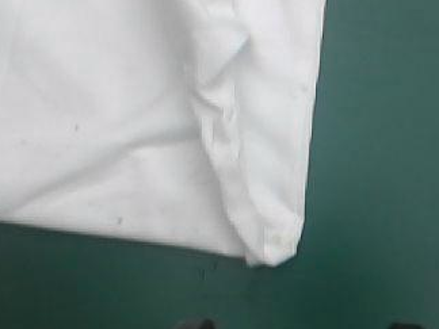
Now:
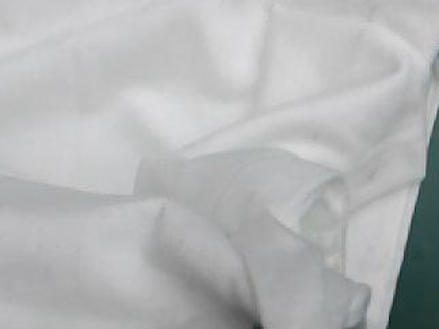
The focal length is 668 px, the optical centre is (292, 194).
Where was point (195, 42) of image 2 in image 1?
out of view
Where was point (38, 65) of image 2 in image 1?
out of view
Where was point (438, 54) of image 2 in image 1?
out of view
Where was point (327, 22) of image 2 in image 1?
out of view
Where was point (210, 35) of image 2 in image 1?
out of view
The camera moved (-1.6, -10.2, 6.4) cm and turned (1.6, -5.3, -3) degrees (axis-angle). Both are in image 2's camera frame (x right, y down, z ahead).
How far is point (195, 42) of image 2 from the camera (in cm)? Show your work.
Same point in image 1: out of view, so can't triangulate
Estimated depth ≈ 25.6 cm
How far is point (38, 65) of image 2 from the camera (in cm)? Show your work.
Same point in image 1: out of view, so can't triangulate
Estimated depth ≈ 24.6 cm
